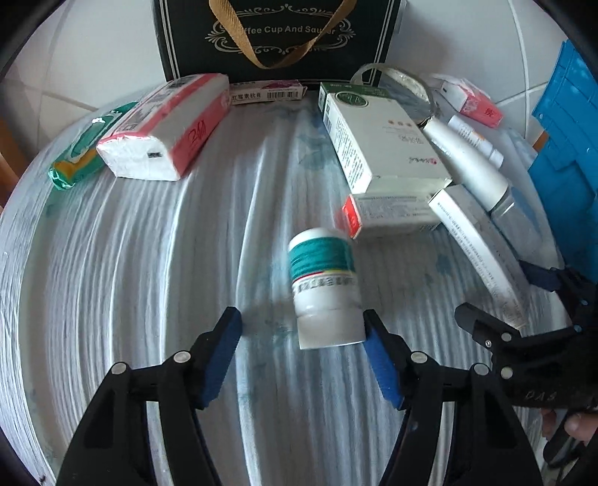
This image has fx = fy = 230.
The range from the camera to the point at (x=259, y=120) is 19.7 cm.
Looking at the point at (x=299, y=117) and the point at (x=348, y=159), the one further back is the point at (x=299, y=117).
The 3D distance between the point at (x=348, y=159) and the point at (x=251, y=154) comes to 7.8 cm.
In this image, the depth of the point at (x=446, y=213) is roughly 12.5 cm.
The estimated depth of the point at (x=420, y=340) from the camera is 11.9 cm.
